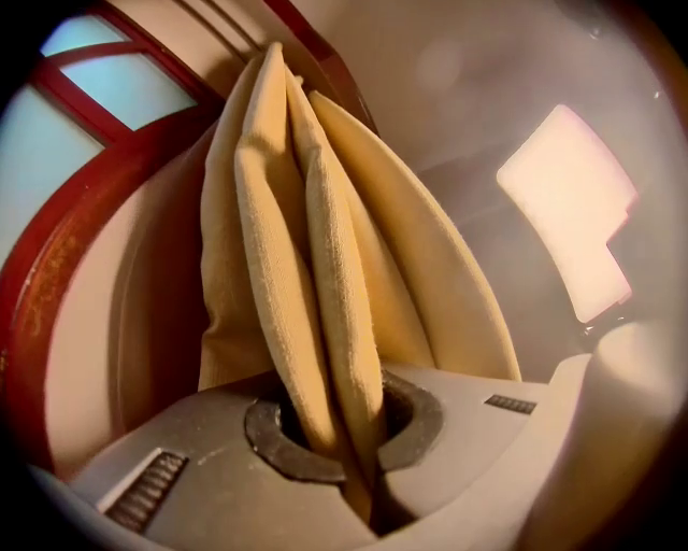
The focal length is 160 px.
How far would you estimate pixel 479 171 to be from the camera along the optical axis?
0.949 meters

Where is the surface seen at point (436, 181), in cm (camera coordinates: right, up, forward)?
(75.0, 73.3, 108.0)

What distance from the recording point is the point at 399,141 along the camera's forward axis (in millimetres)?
1012

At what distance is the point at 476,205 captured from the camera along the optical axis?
2.926 feet

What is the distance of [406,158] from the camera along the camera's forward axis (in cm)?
113.1

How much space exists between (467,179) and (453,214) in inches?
15.99

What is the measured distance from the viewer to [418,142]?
3.331ft

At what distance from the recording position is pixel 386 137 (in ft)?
3.225

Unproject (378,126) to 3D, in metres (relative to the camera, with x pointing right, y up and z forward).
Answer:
(0.262, 1.058, 0.914)

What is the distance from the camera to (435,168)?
44.27 inches

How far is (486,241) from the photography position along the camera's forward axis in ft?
2.604

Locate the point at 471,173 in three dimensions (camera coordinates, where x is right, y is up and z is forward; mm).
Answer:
(1035, 802, 976)

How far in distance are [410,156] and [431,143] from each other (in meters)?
0.218

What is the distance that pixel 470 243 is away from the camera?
2.745 ft
